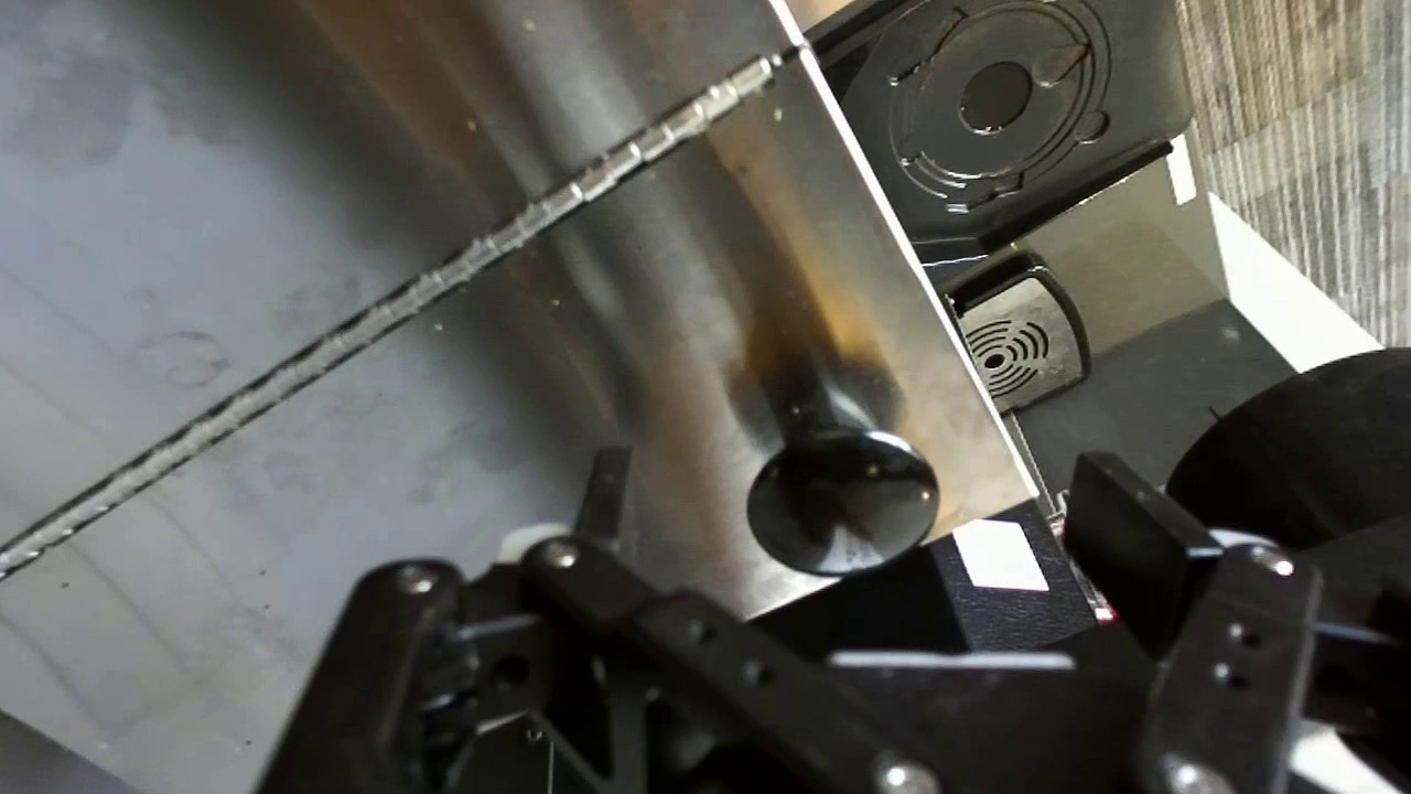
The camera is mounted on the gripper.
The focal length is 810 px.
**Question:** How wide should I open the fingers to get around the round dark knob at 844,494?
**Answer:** ~3.7 centimeters

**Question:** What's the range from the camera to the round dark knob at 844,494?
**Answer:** ~15.9 centimeters

